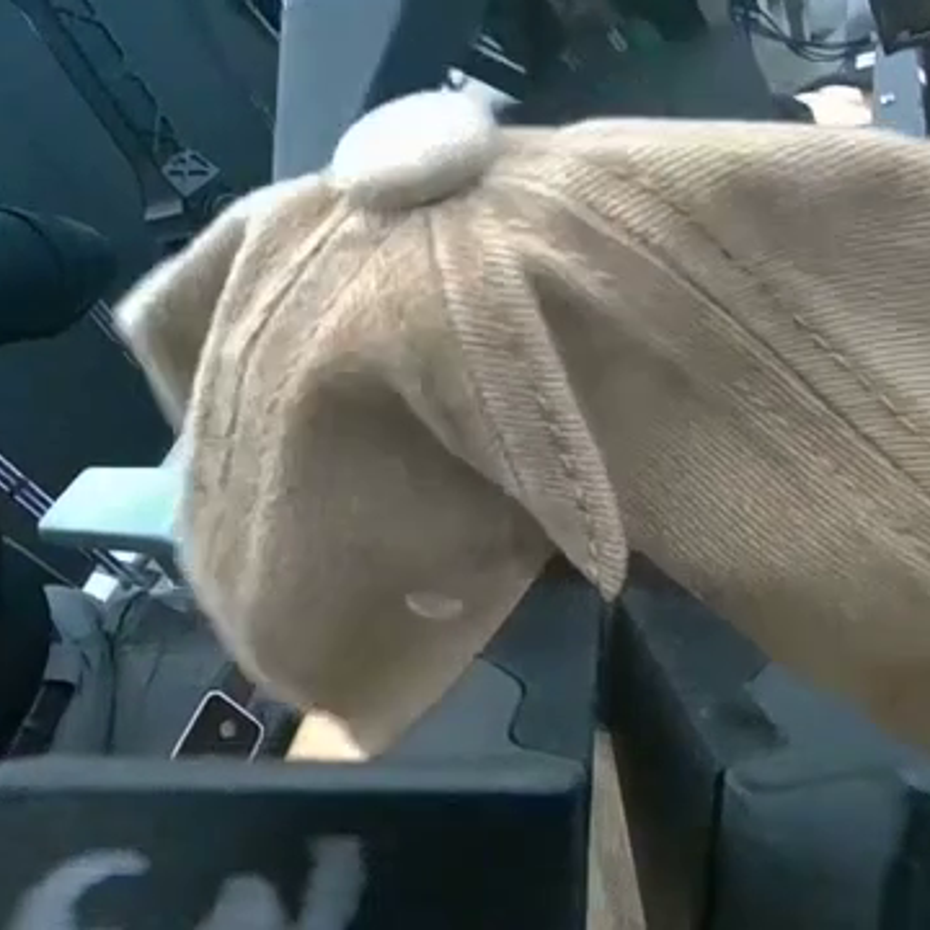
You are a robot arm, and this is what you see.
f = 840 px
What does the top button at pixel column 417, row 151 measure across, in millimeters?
To fit around the top button at pixel column 417, row 151, the fingers should spread 22 millimeters.

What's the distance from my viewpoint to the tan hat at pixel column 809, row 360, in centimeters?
In camera coordinates, the tan hat at pixel column 809, row 360 has a depth of 10.2 centimeters.

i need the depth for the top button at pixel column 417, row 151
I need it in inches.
The top button at pixel column 417, row 151 is at a depth of 4.0 inches.

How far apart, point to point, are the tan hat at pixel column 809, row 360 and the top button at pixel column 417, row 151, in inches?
The straight-line distance between the tan hat at pixel column 809, row 360 and the top button at pixel column 417, row 151 is 2.1 inches.

